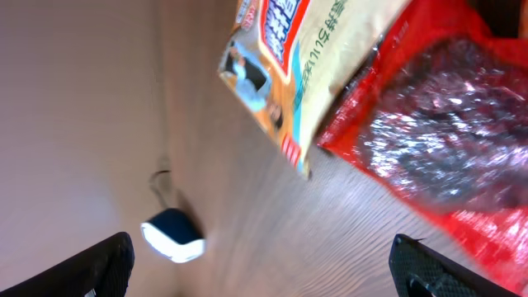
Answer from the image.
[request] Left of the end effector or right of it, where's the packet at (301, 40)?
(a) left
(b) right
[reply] b
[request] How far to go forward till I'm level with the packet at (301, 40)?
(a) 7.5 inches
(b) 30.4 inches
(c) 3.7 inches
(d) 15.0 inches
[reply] c
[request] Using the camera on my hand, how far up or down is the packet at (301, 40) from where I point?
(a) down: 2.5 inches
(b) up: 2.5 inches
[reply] b
